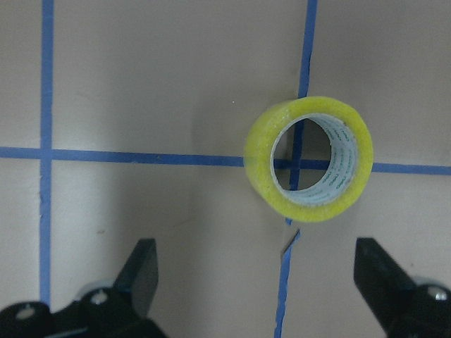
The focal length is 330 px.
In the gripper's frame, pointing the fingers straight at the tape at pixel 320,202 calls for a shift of 0.067 m right and 0.023 m down.
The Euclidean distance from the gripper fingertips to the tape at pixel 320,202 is 0.160 m.
